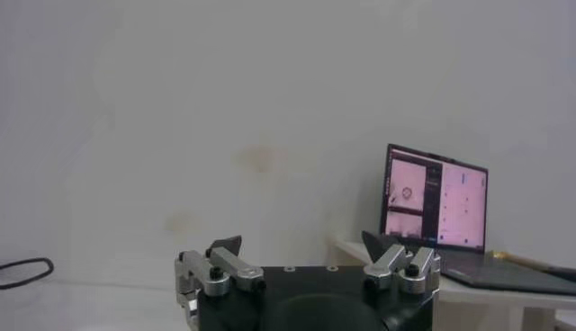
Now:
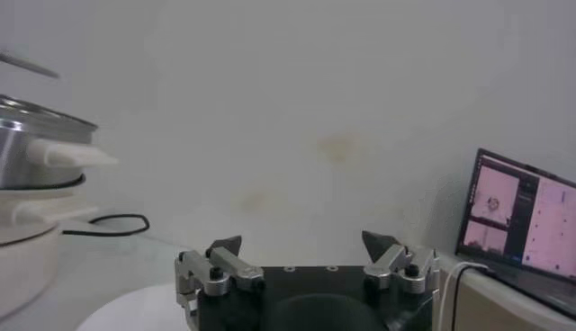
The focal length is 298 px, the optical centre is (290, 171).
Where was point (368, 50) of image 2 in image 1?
[275, 60]
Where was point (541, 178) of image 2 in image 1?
[443, 164]
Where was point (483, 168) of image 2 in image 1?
[394, 161]
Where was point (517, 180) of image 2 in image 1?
[423, 168]
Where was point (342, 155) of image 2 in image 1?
[262, 164]
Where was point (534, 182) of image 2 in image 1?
[438, 168]
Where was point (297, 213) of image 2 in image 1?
[223, 229]
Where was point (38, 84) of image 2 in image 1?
out of view
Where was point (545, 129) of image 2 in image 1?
[443, 119]
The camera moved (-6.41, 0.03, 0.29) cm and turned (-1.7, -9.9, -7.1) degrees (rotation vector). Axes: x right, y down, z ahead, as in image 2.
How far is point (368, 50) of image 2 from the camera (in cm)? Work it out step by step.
In image 1: (275, 60)
Lens distortion: small
With the camera's turn undone = (275, 60) rotated by (1.7, 9.9, 7.1) degrees = (341, 51)
Parallax in x = 341 - 368 = -27 px
Pixels from centre = 341 - 290 = 51 px
Depth = (focal length · move right - pixels from centre · move ahead) / parallax = (298 · (-6.41) - 51 · 0.29) / (-27) = (-1910.18 - 14.79) / (-27) = -1924.97 / (-27) = 71.3 cm
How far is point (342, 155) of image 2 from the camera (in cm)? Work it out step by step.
In image 1: (262, 164)
Lens distortion: small
With the camera's turn undone = (262, 164) rotated by (1.7, 9.9, 7.1) degrees = (315, 155)
Parallax in x = 315 - 342 = -27 px
Pixels from centre = 315 - 290 = 25 px
Depth = (focal length · move right - pixels from centre · move ahead) / parallax = (298 · (-6.41) - 25 · 0.29) / (-27) = (-1910.18 - 7.25) / (-27) = -1917.43 / (-27) = 71.0 cm
